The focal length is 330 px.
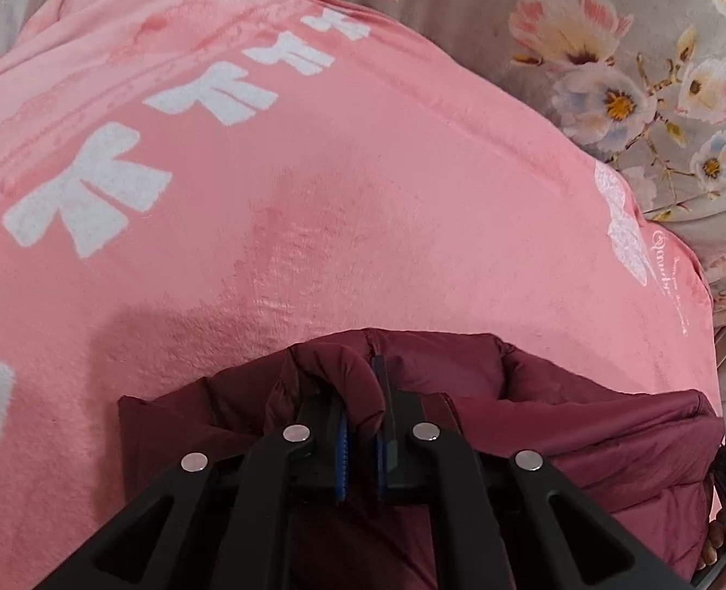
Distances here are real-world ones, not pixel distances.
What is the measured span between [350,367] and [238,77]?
29.8 cm

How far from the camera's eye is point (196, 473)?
59 mm

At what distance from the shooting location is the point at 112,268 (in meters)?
0.139

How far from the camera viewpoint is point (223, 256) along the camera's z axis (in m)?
0.167

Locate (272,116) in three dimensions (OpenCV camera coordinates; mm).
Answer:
(-74, -146, 241)

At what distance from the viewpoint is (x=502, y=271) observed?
0.249m

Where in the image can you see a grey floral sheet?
(604, 38)

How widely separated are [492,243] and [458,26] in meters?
0.409

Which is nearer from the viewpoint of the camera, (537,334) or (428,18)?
(537,334)

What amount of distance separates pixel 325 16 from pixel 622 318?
0.576 meters

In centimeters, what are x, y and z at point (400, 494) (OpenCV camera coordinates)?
(0.8, 4.4, 6.3)

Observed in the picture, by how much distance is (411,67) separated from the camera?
40.1 cm

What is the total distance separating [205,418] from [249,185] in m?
0.144

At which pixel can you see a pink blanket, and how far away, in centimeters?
(306, 173), 22.0 centimeters

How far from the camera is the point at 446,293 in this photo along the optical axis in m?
0.213

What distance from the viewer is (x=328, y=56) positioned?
0.338 m

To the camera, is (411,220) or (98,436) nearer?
(98,436)

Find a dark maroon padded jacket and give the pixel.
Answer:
(577, 433)

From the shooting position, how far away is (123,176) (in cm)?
16.4

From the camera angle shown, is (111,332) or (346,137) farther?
(346,137)
